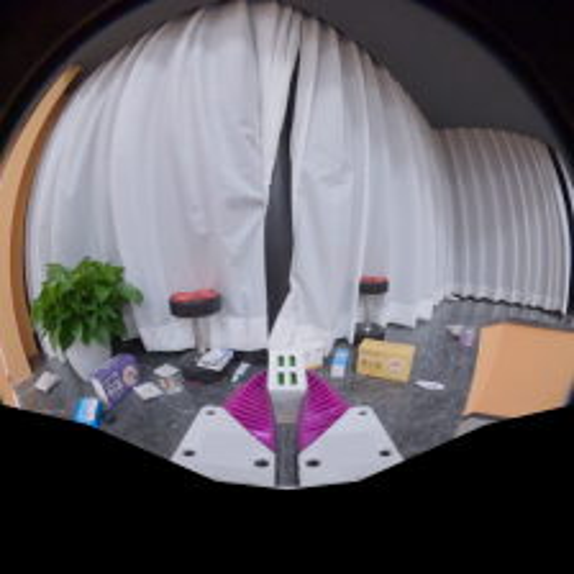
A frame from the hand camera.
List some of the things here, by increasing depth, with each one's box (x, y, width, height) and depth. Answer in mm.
1. purple box: [90, 354, 51, 53]; 426 mm
2. black and red stool: [169, 290, 54, 94]; 579 mm
3. yellow box: [356, 338, 59, 44]; 604 mm
4. blue and white box: [331, 348, 17, 29]; 659 mm
5. white box: [302, 341, 23, 28]; 700 mm
6. black and red stool: [354, 277, 36, 69]; 817 mm
7. white curtain: [272, 18, 176, 330]; 837 mm

